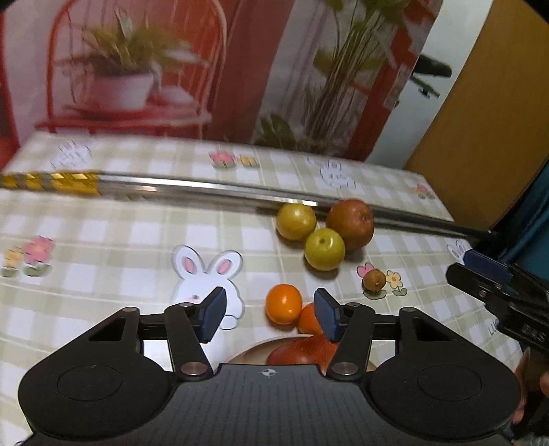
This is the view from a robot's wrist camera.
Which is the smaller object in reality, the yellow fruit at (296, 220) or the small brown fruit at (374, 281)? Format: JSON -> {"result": "small brown fruit"}
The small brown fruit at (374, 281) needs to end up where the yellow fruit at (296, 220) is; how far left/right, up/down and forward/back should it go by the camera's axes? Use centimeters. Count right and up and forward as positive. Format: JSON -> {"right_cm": -8.7, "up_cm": 6.5, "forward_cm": 0.5}
